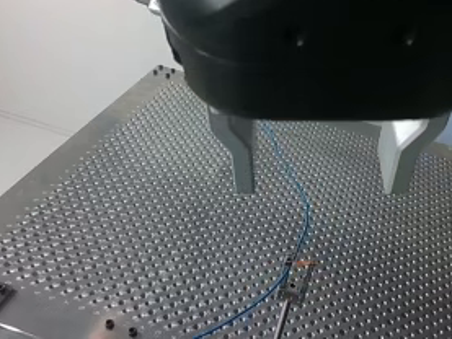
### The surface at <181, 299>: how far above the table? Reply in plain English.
Its height is 0 mm.

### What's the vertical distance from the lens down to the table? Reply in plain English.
It's 539 mm up.

